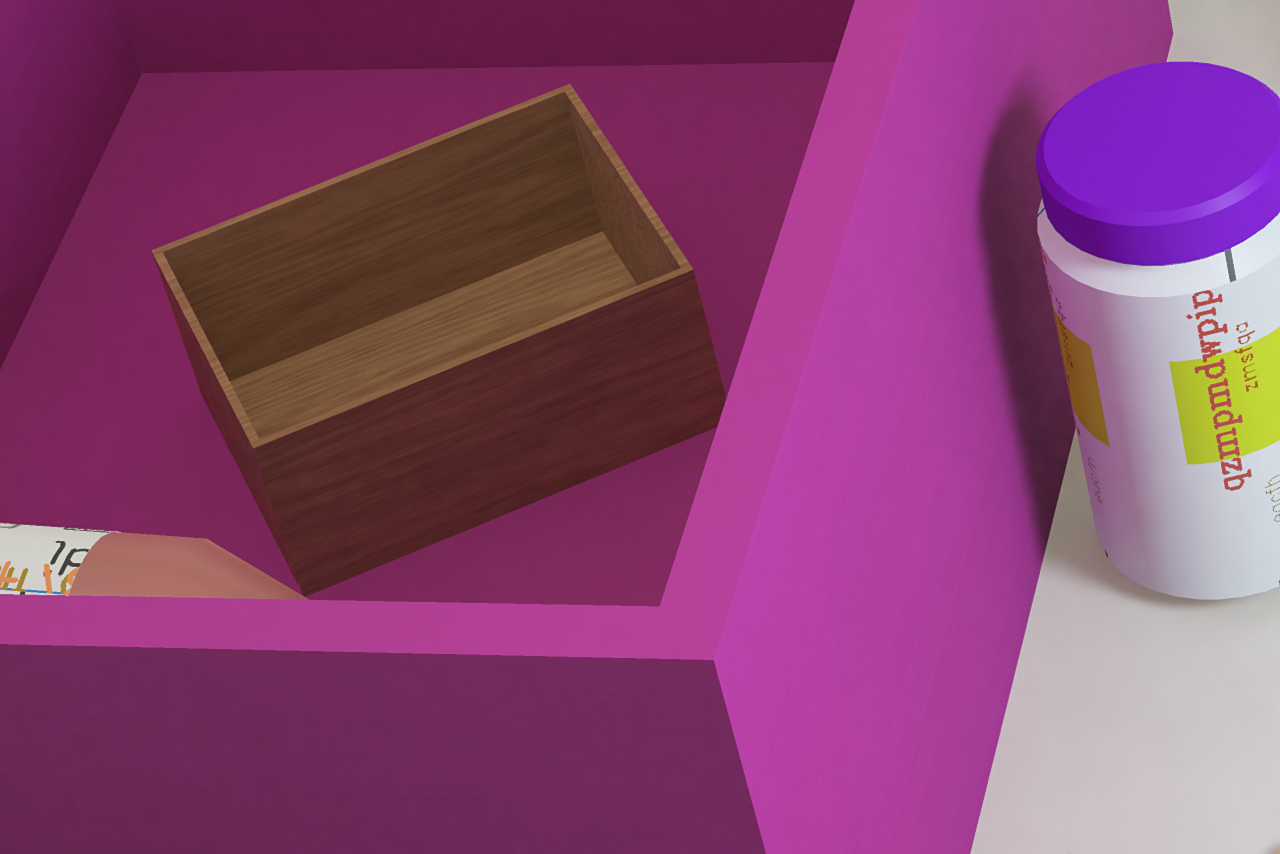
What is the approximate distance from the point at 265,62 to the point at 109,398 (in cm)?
13.3

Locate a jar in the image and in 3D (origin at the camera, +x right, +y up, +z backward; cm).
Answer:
[1172, 318], at (11.5, 2.3, -107.1)

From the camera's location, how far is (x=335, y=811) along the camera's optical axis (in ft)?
3.147

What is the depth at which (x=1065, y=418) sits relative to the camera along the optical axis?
3.864 feet

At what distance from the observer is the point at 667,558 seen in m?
1.179

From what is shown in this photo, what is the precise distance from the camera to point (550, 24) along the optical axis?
1.324 metres

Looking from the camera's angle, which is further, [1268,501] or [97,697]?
[1268,501]

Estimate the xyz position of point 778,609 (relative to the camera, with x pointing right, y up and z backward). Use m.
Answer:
(0.026, -0.035, -0.945)

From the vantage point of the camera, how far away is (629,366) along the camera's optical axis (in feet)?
3.903

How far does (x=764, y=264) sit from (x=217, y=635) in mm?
344

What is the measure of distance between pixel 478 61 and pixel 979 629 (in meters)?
0.305

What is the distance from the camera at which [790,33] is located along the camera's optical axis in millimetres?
1307

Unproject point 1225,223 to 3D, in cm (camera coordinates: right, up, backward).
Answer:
(12.5, 4.3, -106.0)

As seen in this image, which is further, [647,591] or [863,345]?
[647,591]

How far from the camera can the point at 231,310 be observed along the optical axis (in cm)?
124.5

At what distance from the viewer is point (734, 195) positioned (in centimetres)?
127.7

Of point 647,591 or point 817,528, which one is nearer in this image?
point 817,528

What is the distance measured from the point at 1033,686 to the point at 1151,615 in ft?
0.109
